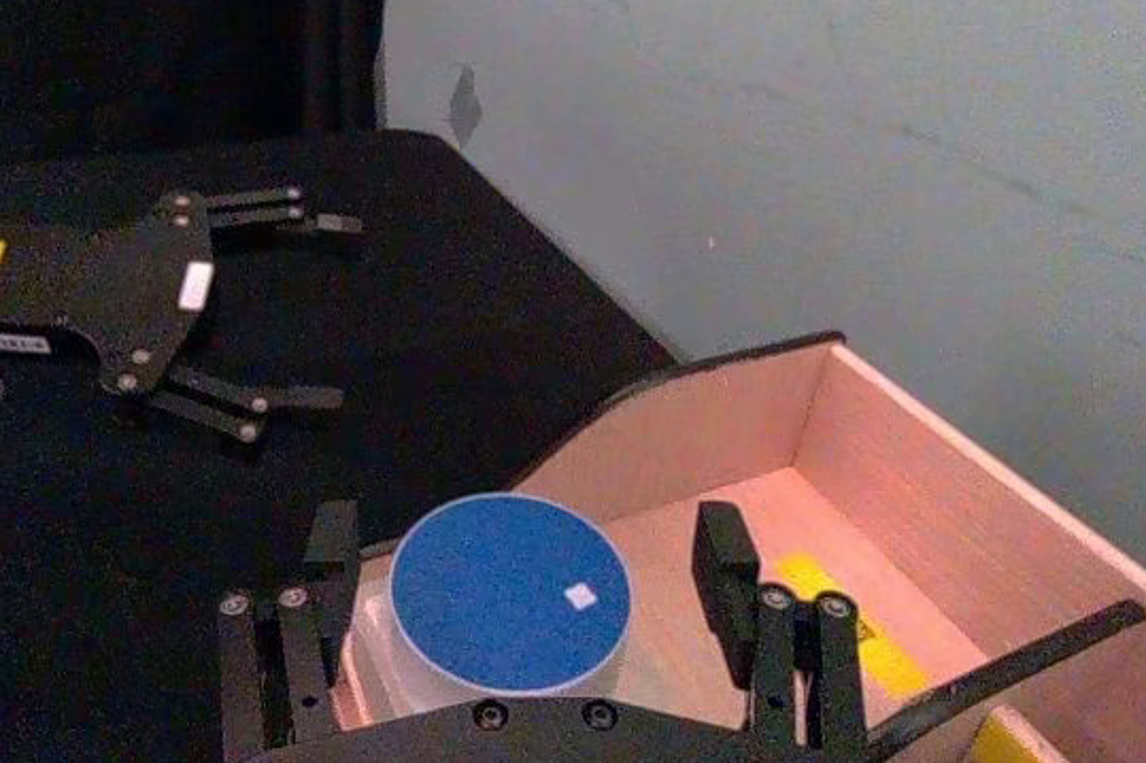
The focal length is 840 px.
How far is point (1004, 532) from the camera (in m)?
0.227
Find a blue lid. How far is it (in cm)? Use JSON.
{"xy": [509, 591], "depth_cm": 17.9}
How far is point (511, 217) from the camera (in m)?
0.662
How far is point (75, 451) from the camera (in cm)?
41.0
